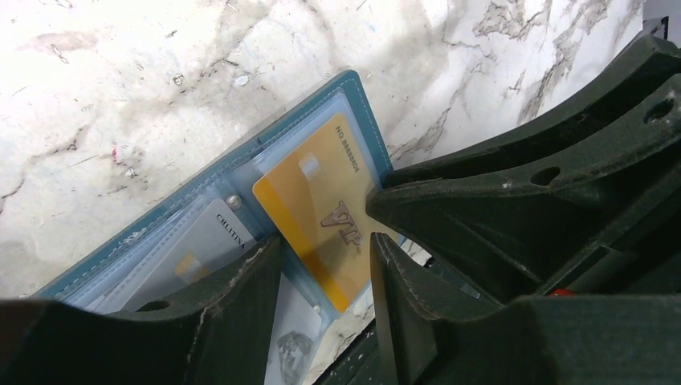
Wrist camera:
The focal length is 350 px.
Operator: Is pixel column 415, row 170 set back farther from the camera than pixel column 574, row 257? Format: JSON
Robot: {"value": true}
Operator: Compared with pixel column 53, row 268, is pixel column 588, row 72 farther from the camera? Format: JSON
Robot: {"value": true}
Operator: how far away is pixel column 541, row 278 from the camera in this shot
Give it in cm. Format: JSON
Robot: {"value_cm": 14}
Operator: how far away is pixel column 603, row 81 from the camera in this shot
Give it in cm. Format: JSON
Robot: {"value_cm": 13}
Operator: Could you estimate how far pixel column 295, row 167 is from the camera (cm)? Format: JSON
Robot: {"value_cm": 14}
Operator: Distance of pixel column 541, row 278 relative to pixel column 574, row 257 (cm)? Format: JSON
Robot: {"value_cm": 2}
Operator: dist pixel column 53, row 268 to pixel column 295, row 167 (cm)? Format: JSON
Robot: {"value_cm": 9}
